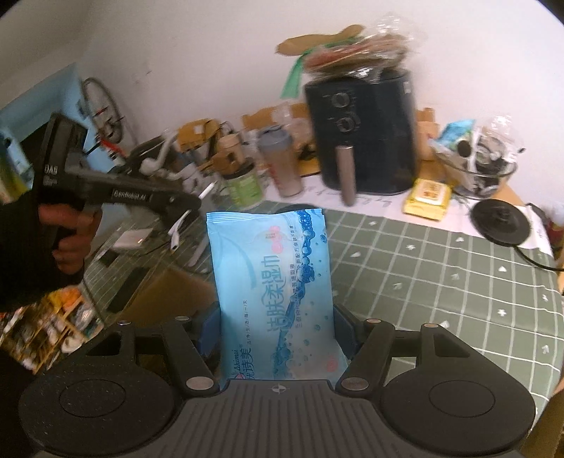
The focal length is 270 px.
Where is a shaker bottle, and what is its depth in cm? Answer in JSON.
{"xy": [275, 142], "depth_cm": 57.2}
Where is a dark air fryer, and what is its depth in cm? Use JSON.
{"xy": [373, 118], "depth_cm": 46.9}
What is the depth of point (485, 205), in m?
0.45
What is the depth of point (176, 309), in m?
0.34
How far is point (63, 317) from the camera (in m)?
1.27
